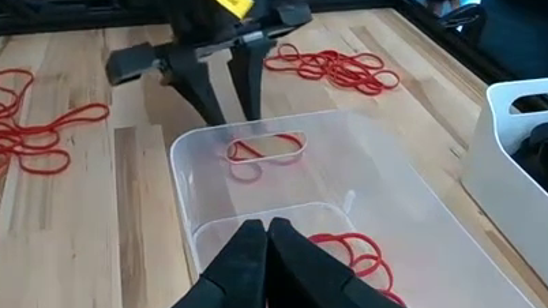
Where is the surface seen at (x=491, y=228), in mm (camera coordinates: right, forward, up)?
(162, 350, -56)

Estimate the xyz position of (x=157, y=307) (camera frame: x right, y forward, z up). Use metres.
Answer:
(-0.073, 0.268, -0.096)

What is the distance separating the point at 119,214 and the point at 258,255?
26.8 cm

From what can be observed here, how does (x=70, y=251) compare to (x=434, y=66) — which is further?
(x=434, y=66)

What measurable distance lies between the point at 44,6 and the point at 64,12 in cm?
3.1

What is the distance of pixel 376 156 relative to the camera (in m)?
0.407

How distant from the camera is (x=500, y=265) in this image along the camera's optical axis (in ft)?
1.066

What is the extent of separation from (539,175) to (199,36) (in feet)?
0.890

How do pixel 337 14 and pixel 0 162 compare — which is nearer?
pixel 0 162

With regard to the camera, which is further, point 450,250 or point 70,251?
point 450,250

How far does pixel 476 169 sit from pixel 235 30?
0.725 ft

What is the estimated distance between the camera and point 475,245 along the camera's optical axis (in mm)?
335

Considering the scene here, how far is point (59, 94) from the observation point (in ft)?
1.428

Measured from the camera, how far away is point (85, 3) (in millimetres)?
567

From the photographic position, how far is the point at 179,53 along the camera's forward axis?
343 mm

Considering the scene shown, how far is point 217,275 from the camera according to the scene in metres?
0.071

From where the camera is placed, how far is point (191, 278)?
0.288 m

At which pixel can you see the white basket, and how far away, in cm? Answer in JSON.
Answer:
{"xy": [547, 176], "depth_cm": 32.8}
